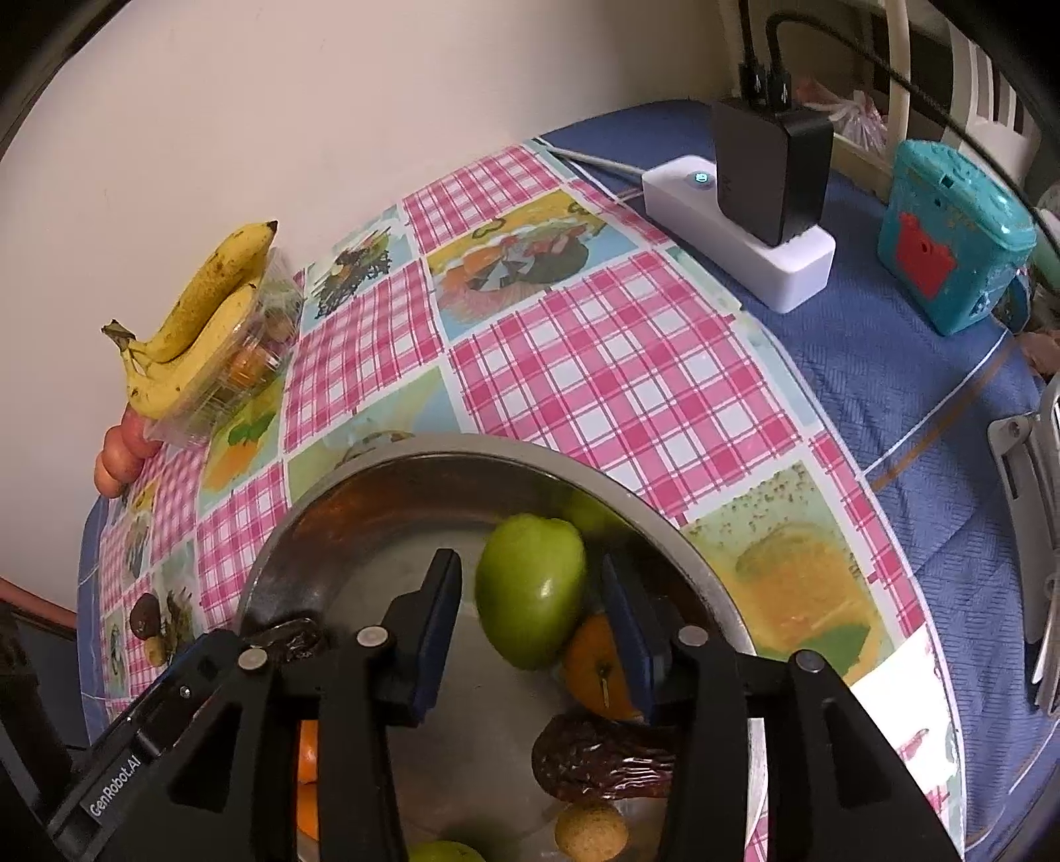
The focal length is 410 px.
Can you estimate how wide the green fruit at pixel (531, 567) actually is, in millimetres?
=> about 32 millimetres
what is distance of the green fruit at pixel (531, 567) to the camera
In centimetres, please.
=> about 11.3 centimetres
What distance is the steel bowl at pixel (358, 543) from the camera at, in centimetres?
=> about 17.6 centimetres
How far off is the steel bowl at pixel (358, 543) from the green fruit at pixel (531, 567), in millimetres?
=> about 102 millimetres
